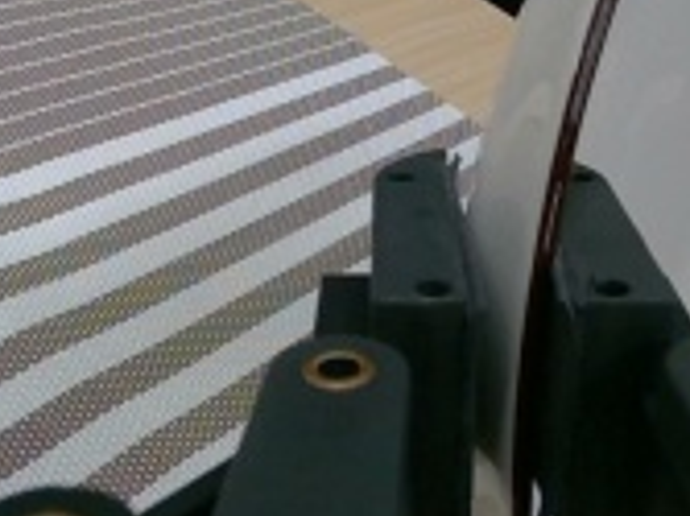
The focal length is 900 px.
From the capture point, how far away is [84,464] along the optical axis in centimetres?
22.6

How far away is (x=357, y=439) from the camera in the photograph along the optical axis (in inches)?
2.55

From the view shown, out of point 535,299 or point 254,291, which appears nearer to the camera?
point 535,299

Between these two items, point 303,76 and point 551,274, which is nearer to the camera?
point 551,274

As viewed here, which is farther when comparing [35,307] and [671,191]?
[35,307]

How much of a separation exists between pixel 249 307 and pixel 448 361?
0.20 m

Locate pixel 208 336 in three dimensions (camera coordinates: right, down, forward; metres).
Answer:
(-0.039, 0.022, 0.266)

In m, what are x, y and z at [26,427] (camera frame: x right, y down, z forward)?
(-0.077, 0.041, 0.229)

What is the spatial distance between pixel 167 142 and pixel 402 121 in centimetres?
10.6

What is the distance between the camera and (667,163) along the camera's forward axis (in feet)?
0.53

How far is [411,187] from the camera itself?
10.4cm

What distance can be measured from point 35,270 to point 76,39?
130 mm

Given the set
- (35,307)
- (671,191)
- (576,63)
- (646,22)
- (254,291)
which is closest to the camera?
(576,63)

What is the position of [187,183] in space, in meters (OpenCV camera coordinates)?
(-0.053, -0.026, 0.313)

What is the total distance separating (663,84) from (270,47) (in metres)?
0.27

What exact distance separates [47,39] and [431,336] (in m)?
0.31

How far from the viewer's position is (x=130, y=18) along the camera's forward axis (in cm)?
38.1

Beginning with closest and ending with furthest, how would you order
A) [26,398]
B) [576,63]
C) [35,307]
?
[576,63], [26,398], [35,307]

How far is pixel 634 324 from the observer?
0.244ft

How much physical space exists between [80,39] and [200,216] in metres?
0.11

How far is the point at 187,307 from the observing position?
0.27 meters

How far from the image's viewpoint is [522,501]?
8.1cm

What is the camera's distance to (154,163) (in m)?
0.32
